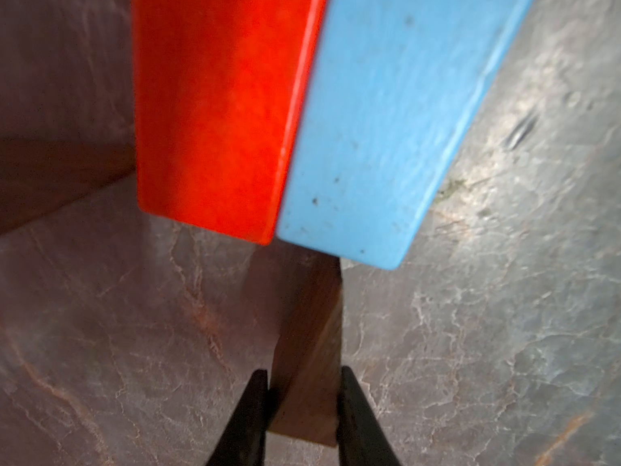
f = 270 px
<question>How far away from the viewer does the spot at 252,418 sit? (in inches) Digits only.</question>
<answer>2.8</answer>
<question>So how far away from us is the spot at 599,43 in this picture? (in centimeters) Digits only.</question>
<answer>6.3</answer>
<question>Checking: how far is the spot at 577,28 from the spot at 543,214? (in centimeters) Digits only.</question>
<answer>4.4</answer>
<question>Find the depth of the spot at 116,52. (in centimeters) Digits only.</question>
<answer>6.9</answer>
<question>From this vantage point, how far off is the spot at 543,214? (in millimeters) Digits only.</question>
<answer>83</answer>
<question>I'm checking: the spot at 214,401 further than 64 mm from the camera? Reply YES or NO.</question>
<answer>YES</answer>
